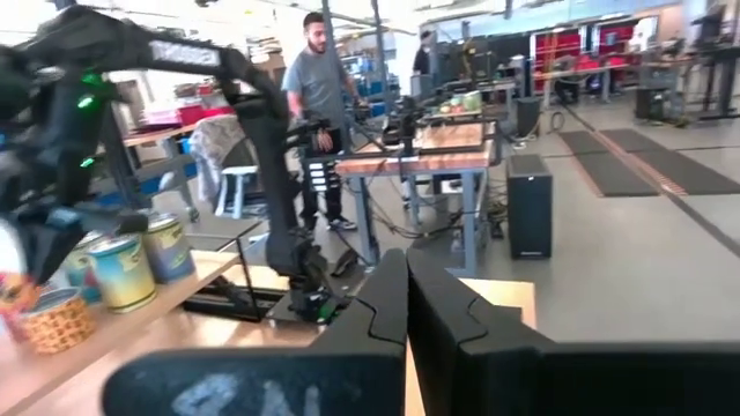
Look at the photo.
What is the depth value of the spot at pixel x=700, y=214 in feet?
Looking through the camera, the spot at pixel x=700, y=214 is about 9.0 ft away.
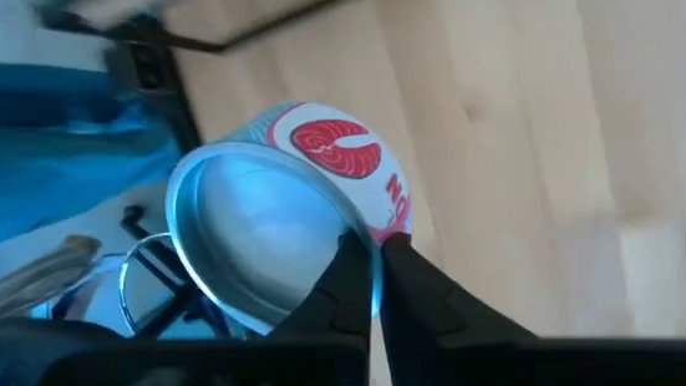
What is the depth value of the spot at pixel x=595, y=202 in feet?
Looking through the camera, the spot at pixel x=595, y=202 is about 1.1 ft away.
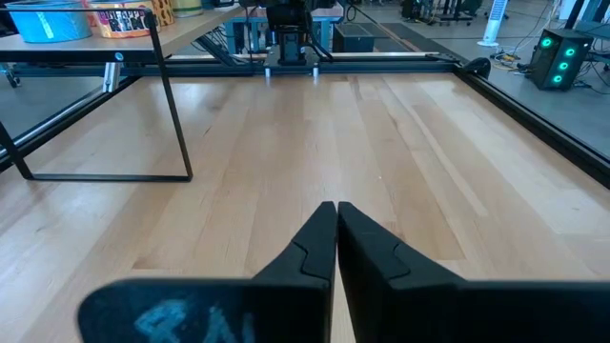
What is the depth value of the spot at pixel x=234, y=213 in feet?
Looking through the camera, the spot at pixel x=234, y=213 is about 1.0 ft away.
